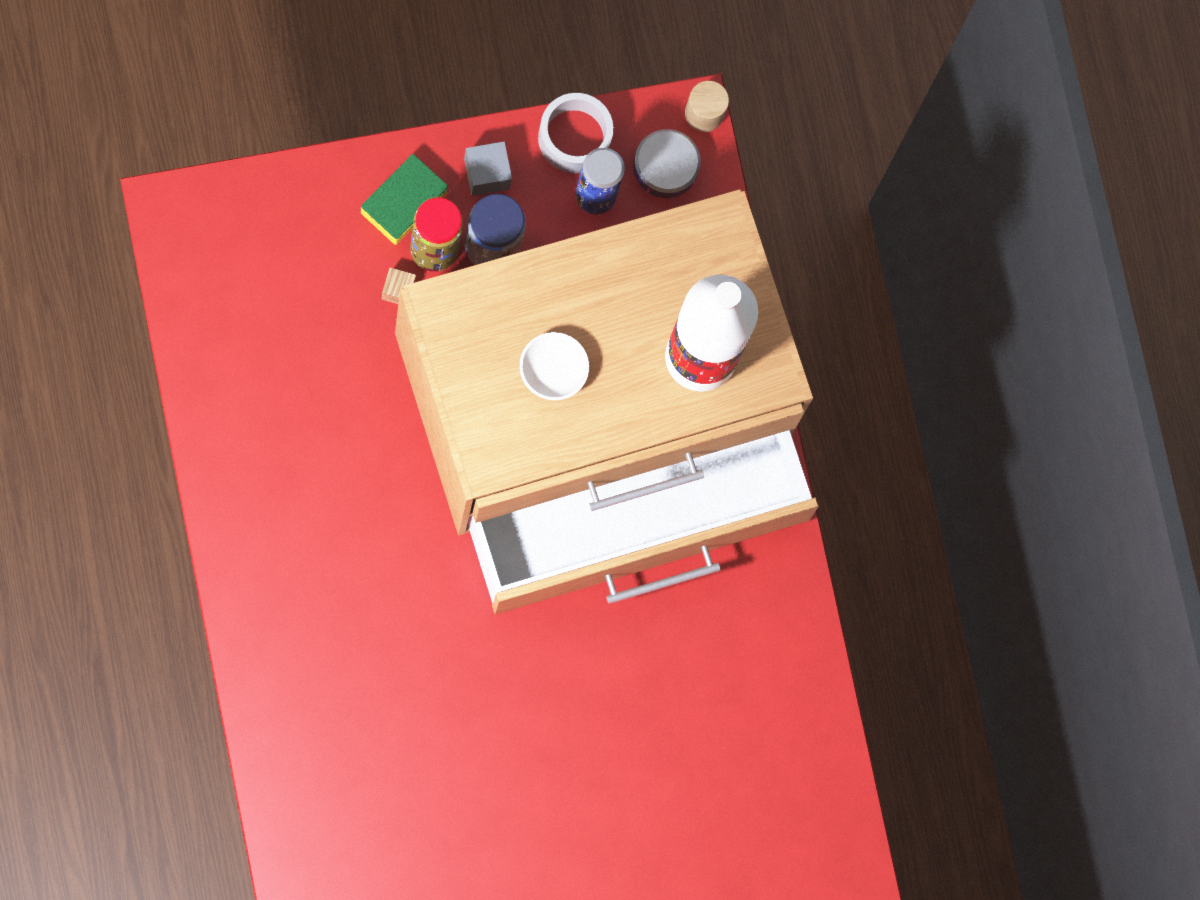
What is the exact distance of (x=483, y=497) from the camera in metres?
5.010

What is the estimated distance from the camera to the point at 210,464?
205.23 inches

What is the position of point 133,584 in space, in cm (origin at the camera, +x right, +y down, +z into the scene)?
(-68.8, 19.8, 608.3)

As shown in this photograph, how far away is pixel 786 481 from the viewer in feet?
17.236

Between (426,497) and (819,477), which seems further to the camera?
(819,477)

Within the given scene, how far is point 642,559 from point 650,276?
1.160ft

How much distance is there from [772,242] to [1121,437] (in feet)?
4.502

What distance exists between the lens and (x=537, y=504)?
5110 mm

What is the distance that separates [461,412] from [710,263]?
0.362 metres

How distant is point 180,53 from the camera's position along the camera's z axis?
6257 millimetres

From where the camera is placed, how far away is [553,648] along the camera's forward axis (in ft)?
17.053

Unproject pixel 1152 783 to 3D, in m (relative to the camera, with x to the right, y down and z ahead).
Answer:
(0.690, 0.416, 5.147)

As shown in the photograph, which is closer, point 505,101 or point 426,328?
point 426,328

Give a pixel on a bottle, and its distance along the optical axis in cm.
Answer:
[711,332], 480.4 cm

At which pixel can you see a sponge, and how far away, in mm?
(402, 198), 5271 mm

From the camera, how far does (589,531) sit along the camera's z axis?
5220mm

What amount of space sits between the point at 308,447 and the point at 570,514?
1.125ft

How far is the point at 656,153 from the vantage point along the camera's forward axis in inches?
208.91
